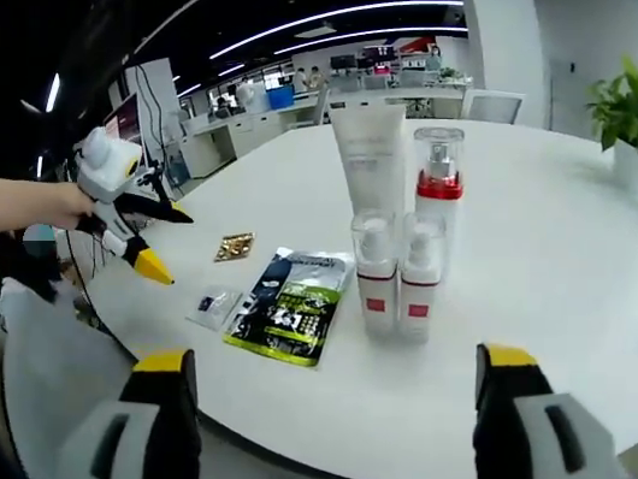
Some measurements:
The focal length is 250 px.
Q1. Please report the distance between the lens and the red-collared pump bottle at pixel (373, 228). In inches, please. Digits only.
A1. 6.5

Q2. how far is it the gold foil packet at pixel (236, 246) to the red-collared pump bottle at pixel (373, 228)
In inches, please. Digits only.
A2. 12.0

Q3. How far is the gold foil packet from me, looking through this camera (inches)? Digits only.
A3. 15.8

